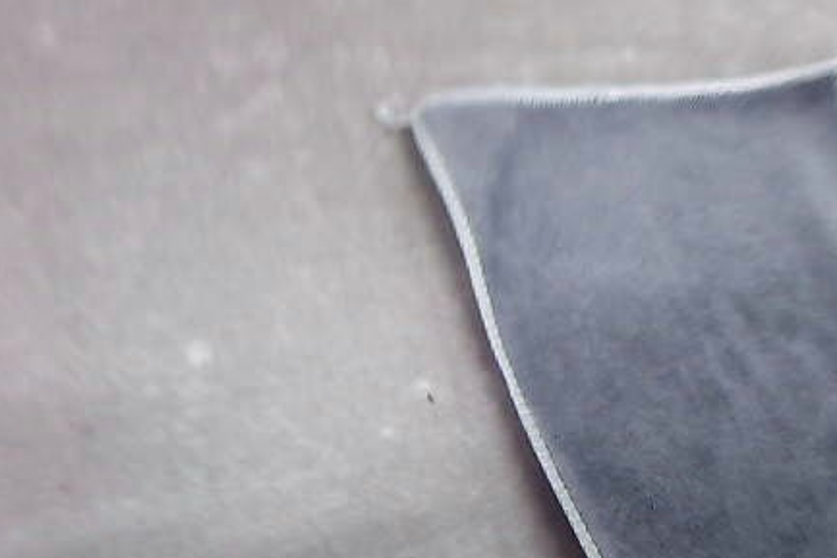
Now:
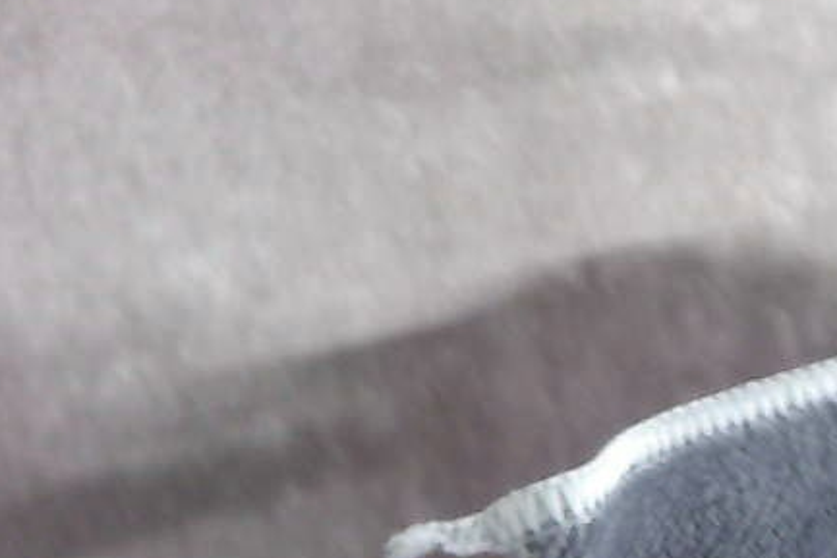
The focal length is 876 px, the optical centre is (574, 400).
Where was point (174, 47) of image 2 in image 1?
[405, 40]
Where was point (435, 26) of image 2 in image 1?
[512, 33]
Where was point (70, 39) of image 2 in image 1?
[367, 38]
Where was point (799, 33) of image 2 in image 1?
[709, 35]
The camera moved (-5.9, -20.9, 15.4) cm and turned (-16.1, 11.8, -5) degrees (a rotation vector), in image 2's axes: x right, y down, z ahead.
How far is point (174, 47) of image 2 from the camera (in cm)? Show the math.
Same point in image 1: (405, 40)
Lens distortion: small
With the camera's turn undone = (405, 40) rotated by (16.1, -11.8, 5) degrees = (207, -364)
Shift in y = -364 - 47 = -411 px
Pixels from centre = -364 - 400 = -764 px
Depth = (focal length × move down - pixels from centre × move ahead) / shift = (876 × (-20.9) - (-764) × 15.4) / (-411) = (-18308.4 - (-11765.6)) / (-411) = -6542.8 / (-411) = 15.9 cm
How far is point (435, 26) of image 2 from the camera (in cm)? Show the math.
Same point in image 1: (512, 33)
Lens distortion: small
With the camera's turn undone = (512, 33) rotated by (16.1, -11.8, 5) degrees = (347, -342)
Shift in y = -342 - 26 = -368 px
Pixels from centre = -342 - 400 = -742 px
Depth = (focal length × move down - pixels from centre × move ahead) / shift = (876 × (-20.9) - (-742) × 15.4) / (-368) = (-18308.4 - (-11426.8)) / (-368) = -6881.6 / (-368) = 18.7 cm
